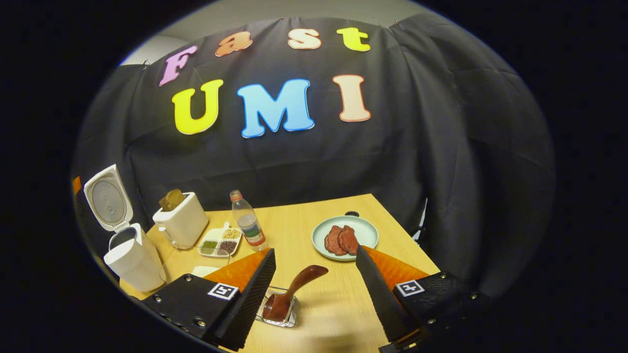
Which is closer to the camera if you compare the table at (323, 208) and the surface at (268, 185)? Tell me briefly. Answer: The table at (323, 208) is closest.
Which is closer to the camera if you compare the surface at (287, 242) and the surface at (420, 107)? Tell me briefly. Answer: The surface at (287, 242) is closest.
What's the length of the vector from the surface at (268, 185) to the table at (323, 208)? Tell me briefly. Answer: About 31.5 centimeters.
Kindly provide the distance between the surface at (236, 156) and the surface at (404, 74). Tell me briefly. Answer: Around 108.8 centimeters, point to point.
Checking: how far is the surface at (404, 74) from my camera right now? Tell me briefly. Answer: 66.4 centimeters.
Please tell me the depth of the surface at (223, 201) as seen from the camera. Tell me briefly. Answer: Somewhere near 79.5 centimeters.
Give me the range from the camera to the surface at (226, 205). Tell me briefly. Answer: About 80.5 centimeters from the camera.
